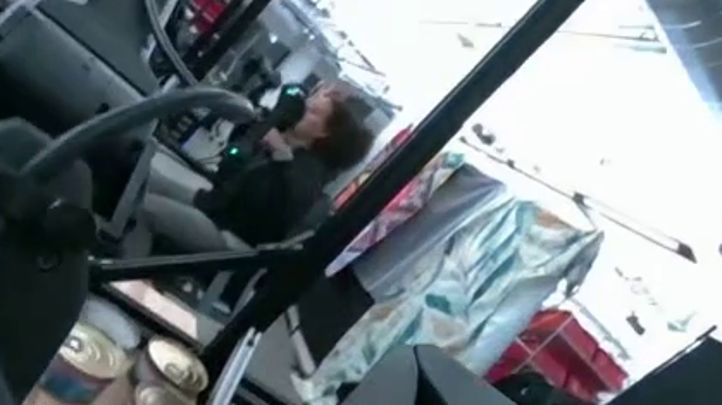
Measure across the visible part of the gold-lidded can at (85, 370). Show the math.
Real span ≈ 8.0 cm
Edges: (65, 402), (107, 337)
Span in the image = √((107 − 65)² + (402 − 337)²) = 77 px
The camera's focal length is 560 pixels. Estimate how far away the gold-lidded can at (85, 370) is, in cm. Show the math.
Depth = focal length × real span / span in the image = 560 × 8.0 / 77 = 58.2 cm
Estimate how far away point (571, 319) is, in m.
4.248
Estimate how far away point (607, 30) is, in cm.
349.9
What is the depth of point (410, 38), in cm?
471.1
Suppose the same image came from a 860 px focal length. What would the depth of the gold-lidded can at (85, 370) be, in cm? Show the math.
Depth = focal length × real span / span in the image = 860 × 8.0 / 77 = 89.4 cm
